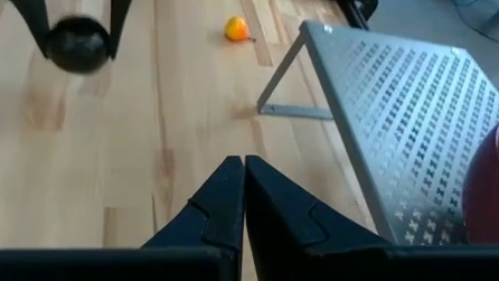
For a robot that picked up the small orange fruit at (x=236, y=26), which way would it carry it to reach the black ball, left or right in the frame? Left
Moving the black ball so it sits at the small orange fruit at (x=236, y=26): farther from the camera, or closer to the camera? Farther
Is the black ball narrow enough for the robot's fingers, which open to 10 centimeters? Yep
